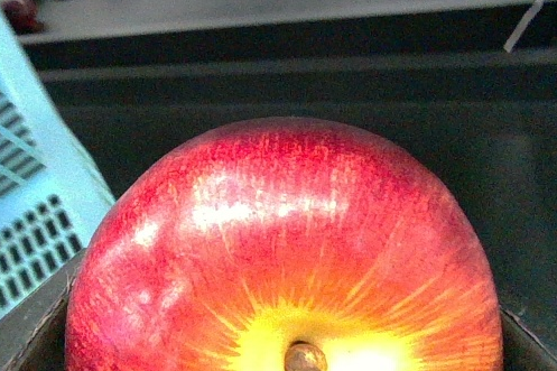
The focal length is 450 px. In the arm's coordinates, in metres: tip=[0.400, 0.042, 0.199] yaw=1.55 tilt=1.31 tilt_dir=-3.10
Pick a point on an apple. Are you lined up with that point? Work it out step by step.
Apple: pixel (287, 278)
Where the gripper would land if lowered vertically: (269, 266)
Gap right in the picture: about 0.006 m
Gap up in the picture: about -0.023 m
Picture right, in the arm's axes = (cos(yaw), sin(yaw)) = (cos(1.55), sin(1.55)) = (0.021, 1.000)
Picture up, in the arm's axes = (-sin(yaw), cos(yaw)) = (-1.000, 0.021)
Move = gap right * picture right + gap up * picture up = 0.006 * (0.021, 1.000) + (-0.023) * (-1.000, 0.021) = (0.023, 0.006) m
New position = tip + move = (0.400, 0.042) + (0.023, 0.006) = (0.423, 0.048) m
Length of the move = sqrt(0.023^2 + 0.006^2) = 0.024 m
Lined up (within 0.02 m)? 0.024 >= 0.02, so no
